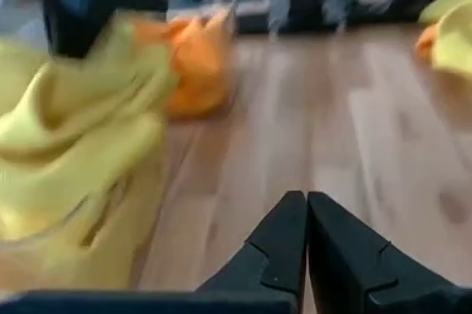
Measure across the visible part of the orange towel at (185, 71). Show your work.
Physical size ≈ 11.8 cm
Opposite edges: (181, 18), (190, 115)
Size in the image = √((190 - 181)² + (115 - 18)²) = 97 px
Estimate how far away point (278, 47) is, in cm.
61.8
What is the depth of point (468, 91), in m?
0.456
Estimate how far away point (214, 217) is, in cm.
34.1
